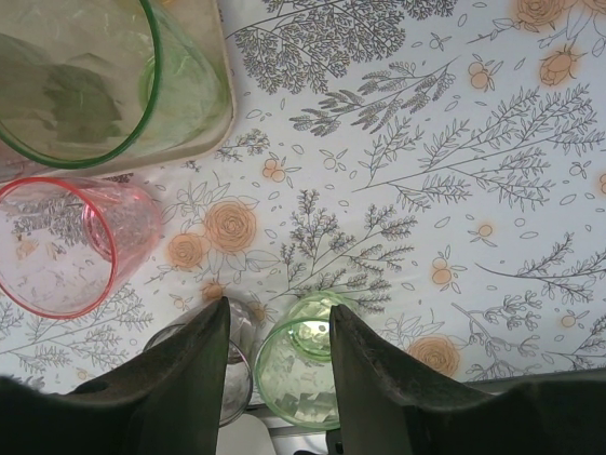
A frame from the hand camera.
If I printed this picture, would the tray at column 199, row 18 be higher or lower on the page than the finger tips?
higher
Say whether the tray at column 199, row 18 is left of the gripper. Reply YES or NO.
YES
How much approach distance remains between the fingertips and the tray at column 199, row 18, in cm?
approx. 22 centimetres
